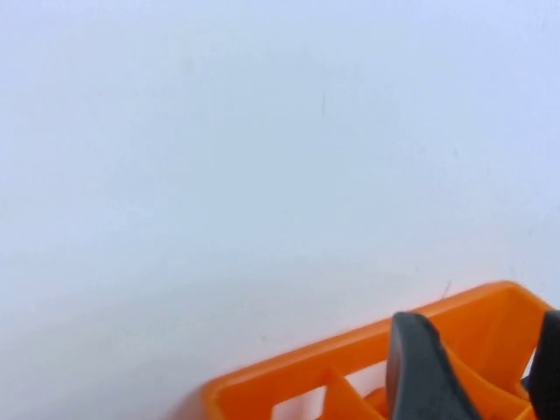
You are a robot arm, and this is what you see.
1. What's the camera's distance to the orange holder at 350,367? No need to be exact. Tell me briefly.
It's 270 mm away.
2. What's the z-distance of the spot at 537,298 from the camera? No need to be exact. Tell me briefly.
Roughly 307 mm.
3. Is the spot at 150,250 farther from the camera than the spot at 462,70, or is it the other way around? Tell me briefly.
The spot at 462,70 is the more distant one.
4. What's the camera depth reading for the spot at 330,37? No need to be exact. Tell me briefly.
Maybe 190 mm.
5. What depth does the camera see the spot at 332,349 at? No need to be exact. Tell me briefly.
256 mm from the camera.
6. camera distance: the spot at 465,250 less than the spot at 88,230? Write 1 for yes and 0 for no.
0
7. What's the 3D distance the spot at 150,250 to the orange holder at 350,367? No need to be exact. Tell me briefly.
131 mm
